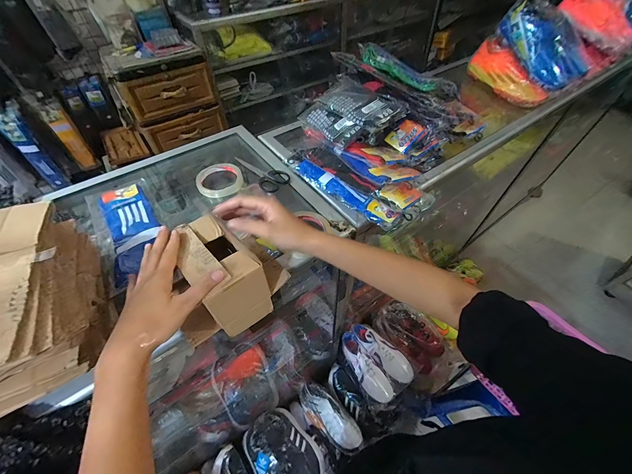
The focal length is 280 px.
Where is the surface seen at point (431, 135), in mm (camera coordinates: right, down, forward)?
(241, -213, 578)

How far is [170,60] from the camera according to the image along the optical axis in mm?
1265

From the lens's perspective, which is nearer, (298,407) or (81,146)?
(298,407)

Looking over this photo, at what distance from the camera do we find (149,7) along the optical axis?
4.423 feet

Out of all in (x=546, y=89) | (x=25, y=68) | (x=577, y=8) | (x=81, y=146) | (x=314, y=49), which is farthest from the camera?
(x=314, y=49)

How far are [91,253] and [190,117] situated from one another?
1268mm

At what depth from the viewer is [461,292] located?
34.7 centimetres

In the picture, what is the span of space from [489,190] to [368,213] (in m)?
1.08

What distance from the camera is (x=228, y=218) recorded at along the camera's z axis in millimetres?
405

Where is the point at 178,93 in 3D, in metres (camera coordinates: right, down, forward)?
(-0.682, -0.713, 1.372)

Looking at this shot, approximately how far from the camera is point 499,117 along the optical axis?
2.980 ft

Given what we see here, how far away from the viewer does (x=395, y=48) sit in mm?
2302

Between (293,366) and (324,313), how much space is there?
0.22 metres

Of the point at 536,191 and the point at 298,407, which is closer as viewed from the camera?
the point at 298,407

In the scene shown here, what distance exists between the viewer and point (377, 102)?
0.57 m

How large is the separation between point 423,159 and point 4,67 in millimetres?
1748

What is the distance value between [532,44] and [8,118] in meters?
2.04

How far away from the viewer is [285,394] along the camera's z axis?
1.07m

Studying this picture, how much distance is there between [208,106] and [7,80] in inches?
34.85

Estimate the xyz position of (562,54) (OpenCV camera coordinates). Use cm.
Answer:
(63.3, -46.9, 70.9)

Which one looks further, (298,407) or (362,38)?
(362,38)

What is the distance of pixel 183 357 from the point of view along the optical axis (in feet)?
1.64

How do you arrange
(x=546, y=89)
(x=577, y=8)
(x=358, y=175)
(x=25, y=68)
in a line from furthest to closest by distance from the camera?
(x=25, y=68) → (x=577, y=8) → (x=546, y=89) → (x=358, y=175)
